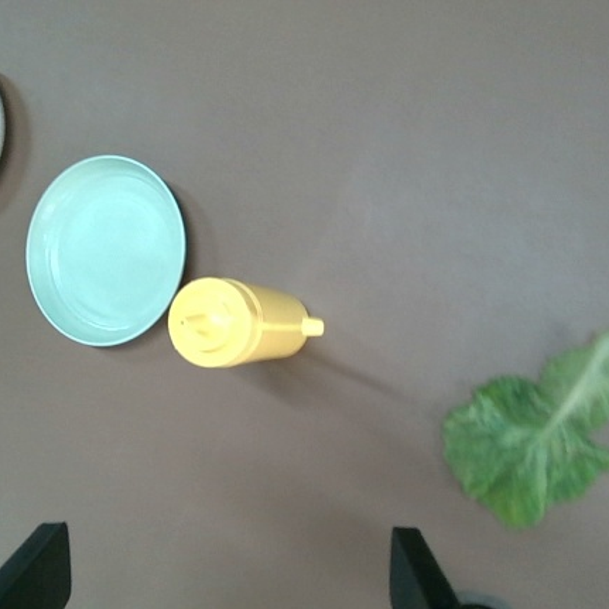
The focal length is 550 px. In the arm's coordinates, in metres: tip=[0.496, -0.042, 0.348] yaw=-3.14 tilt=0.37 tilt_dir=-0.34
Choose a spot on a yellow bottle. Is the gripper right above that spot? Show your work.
Yellow bottle: pixel (226, 324)
Going straight down, the gripper lands at: (389, 408)
Gap right in the image ≈ -0.088 m
Gap up in the image ≈ 0.073 m
Image right, in the arm's axes = (cos(yaw), sin(yaw)) = (cos(-3.14), sin(-3.14)) = (-1.000, -0.002)
Image up, in the arm's axes = (-sin(yaw), cos(yaw)) = (0.002, -1.000)
Move = gap right × image right + gap up × image up = -0.088 × (-1.000, -0.002) + 0.073 × (0.002, -1.000) = (0.088, -0.073) m
Target = tip + move = (0.496, -0.042) + (0.088, -0.073) = (0.584, -0.115) m
Length of the move = √(0.088² + (-0.073)²) = 0.114 m
Lined up (within 0.02 m)? 0.114 ≥ 0.02, so no
